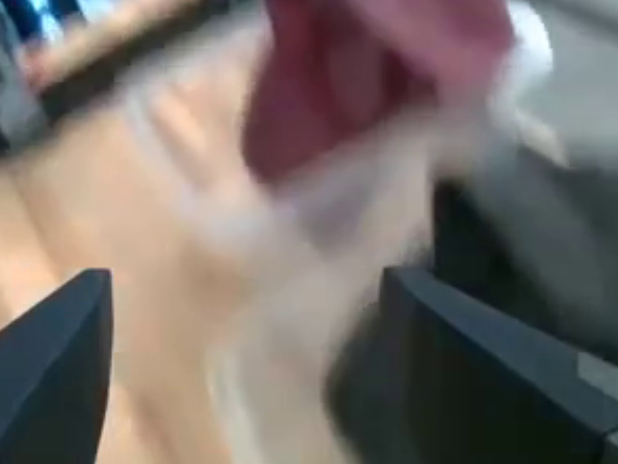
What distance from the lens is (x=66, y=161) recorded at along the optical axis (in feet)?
2.285

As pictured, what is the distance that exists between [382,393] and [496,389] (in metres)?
0.299

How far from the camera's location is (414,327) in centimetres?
9.6

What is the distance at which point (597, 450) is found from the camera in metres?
0.064

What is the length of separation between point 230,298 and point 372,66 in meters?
0.211

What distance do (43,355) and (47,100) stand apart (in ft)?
2.441

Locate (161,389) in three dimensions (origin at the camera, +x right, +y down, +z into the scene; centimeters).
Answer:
(-11.2, 11.8, 50.9)

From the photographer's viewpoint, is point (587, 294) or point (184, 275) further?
point (184, 275)

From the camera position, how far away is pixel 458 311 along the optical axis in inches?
3.63

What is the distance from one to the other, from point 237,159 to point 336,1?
224mm

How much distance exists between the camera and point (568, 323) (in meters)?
0.327

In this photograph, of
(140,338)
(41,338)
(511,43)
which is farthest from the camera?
(140,338)

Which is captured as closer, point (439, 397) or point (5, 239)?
point (439, 397)

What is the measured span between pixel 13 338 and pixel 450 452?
55mm

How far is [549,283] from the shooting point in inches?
12.95

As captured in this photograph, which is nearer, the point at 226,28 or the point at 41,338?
the point at 41,338

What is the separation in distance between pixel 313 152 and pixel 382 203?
0.128m

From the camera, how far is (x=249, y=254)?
1.898 ft

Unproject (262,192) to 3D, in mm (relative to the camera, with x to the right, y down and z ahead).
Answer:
(-44, -36, 621)

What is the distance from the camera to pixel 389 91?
47.6 cm

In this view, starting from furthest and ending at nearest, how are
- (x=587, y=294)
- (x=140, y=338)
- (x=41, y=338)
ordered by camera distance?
(x=140, y=338) > (x=587, y=294) > (x=41, y=338)

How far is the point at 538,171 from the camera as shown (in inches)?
14.05

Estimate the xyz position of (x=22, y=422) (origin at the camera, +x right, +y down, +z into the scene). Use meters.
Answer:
(-0.028, 0.019, 0.064)
